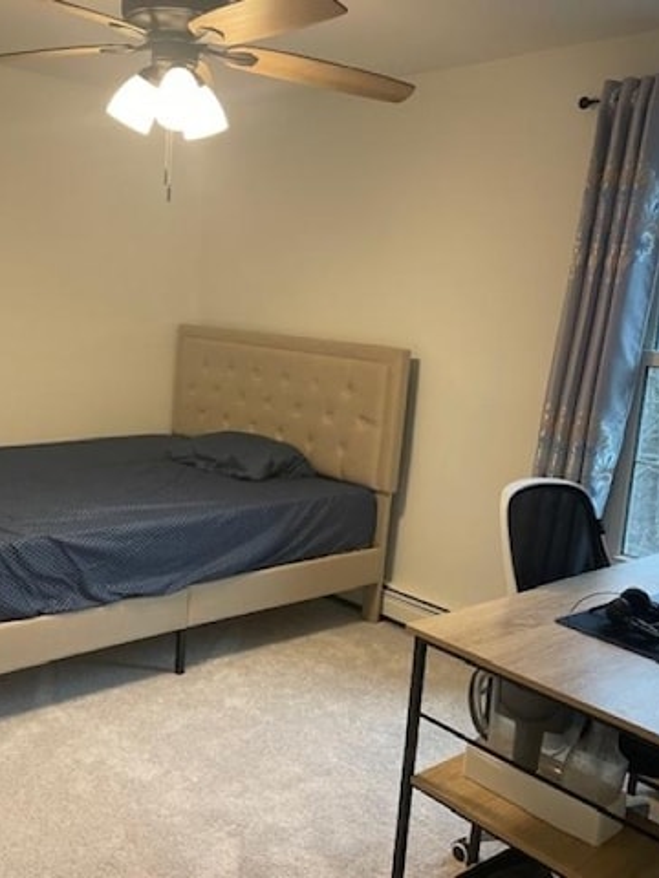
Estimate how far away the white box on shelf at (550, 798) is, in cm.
185.7
